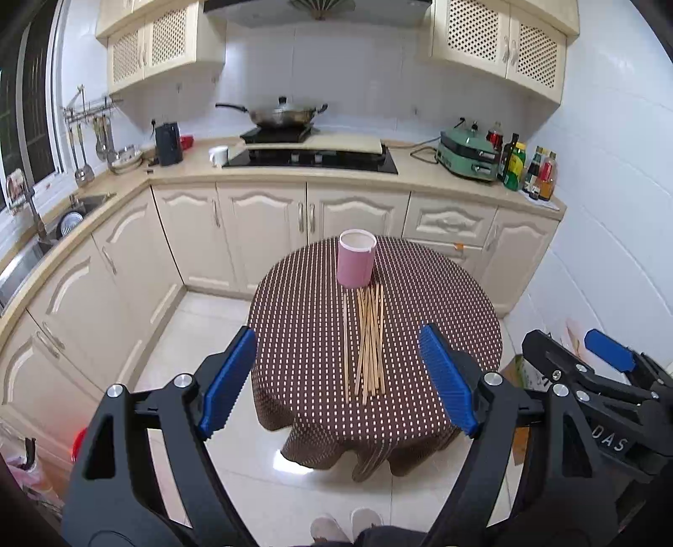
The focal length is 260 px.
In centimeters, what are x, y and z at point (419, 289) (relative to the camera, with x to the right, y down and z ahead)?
(19.4, 7.0, 59.9)

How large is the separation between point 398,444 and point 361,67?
152.9 centimetres

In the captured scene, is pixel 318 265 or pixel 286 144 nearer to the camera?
pixel 318 265

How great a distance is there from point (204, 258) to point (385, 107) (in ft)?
4.209

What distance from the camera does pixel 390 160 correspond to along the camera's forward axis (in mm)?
1126

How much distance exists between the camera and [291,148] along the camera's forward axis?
100.1 cm

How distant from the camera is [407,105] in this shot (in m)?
1.209

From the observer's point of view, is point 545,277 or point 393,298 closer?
point 393,298

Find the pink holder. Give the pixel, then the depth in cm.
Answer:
(355,263), 55.3 cm

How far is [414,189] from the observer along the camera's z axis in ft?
3.059

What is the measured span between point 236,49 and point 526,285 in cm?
213.0

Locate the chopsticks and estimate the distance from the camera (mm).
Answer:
(369, 341), 473 mm

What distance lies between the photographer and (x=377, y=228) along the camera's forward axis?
1.067 metres

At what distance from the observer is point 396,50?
1014 millimetres

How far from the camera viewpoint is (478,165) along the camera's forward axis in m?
0.951

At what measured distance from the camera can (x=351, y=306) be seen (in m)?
0.549

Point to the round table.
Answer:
(441, 328)

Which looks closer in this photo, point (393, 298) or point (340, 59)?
point (393, 298)

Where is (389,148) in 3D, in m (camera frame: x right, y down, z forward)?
(0.279, -0.612, 1.309)

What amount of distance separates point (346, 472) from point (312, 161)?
4.168 feet
